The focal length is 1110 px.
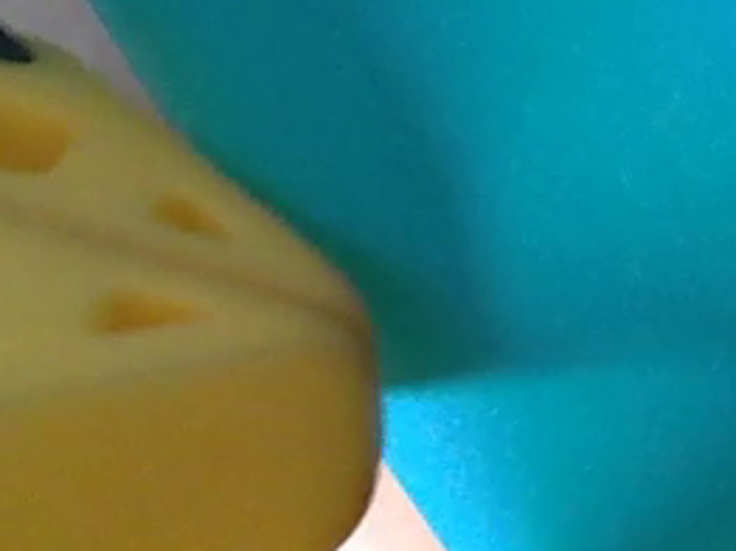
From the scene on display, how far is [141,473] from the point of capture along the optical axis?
61 millimetres

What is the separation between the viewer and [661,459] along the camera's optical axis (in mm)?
73

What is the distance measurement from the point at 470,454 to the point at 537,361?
1.3 centimetres

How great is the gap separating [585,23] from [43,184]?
0.035 m

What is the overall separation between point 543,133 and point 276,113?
0.83 inches

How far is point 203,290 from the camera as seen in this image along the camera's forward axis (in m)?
0.067

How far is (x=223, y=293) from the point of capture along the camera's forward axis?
0.067 meters

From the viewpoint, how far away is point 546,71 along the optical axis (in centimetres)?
6.6

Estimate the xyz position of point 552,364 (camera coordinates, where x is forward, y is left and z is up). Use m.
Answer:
(0.076, -0.013, -0.006)

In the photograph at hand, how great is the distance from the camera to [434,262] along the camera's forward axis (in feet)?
0.258

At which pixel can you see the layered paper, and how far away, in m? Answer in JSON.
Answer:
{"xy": [731, 184], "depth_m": 0.061}

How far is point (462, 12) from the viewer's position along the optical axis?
6.8 cm

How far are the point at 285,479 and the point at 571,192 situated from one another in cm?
2.5

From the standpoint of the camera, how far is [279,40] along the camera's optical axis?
3.01 inches

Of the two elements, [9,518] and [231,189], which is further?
[231,189]

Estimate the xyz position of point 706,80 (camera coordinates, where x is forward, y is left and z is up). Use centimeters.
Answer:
(5.9, -1.9, 1.1)
